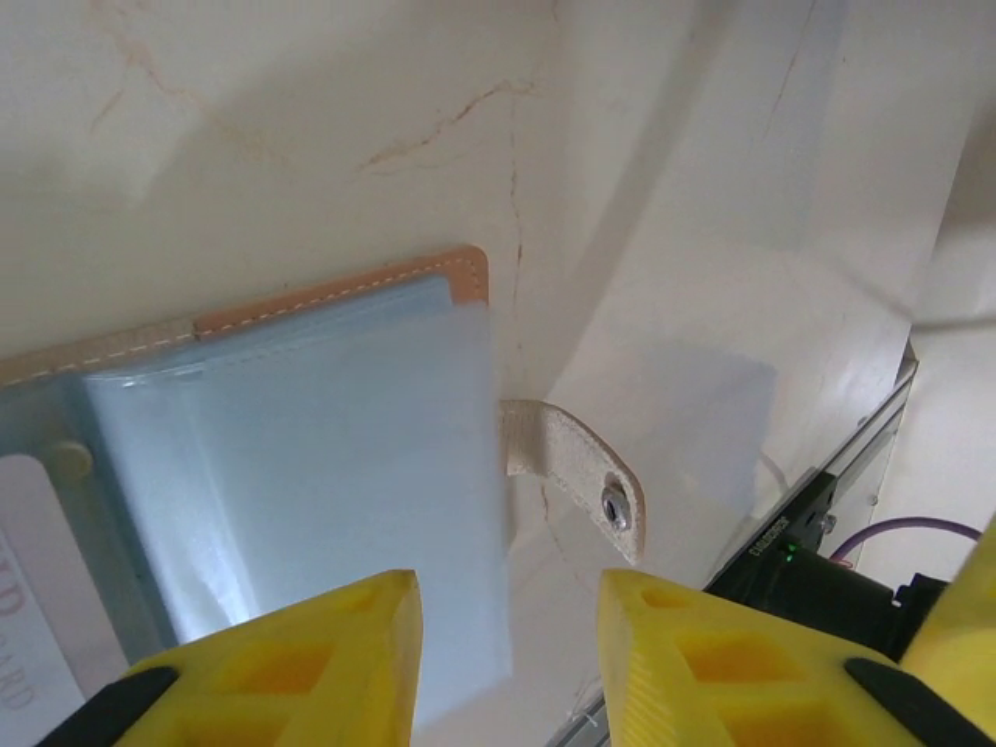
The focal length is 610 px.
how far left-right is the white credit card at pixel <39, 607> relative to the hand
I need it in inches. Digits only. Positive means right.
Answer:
-2.4
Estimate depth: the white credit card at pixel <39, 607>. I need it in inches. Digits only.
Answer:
3.1
